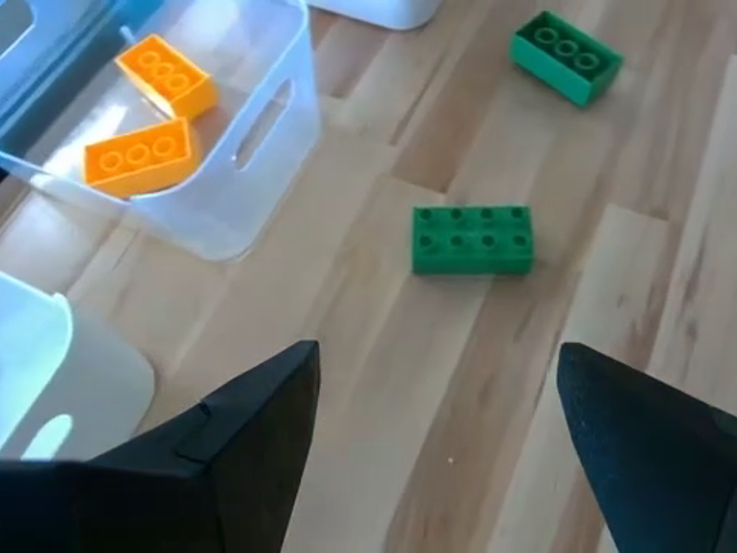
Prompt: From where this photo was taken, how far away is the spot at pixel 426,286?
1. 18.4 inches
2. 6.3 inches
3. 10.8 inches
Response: 3.

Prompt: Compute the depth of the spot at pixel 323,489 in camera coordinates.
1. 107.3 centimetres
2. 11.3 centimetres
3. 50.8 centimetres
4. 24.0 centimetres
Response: 4.

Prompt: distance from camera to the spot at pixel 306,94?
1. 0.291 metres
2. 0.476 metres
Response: 1.

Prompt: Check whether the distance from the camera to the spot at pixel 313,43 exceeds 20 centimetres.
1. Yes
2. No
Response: 1.

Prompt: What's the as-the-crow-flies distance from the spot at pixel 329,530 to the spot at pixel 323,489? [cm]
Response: 1.8 centimetres

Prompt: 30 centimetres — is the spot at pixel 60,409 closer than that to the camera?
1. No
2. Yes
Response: 2.

